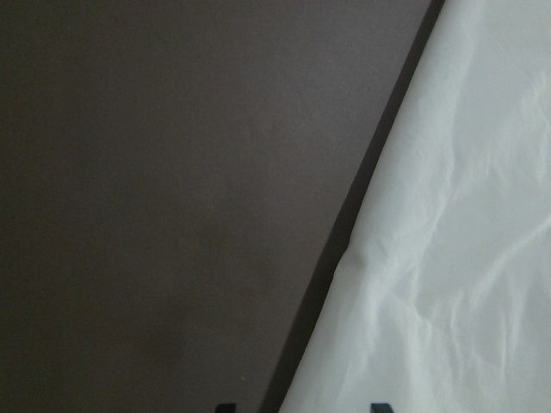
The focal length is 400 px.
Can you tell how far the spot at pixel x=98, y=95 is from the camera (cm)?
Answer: 16.3 cm
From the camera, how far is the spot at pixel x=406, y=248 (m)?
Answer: 0.245 m
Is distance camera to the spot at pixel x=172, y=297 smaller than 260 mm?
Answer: yes
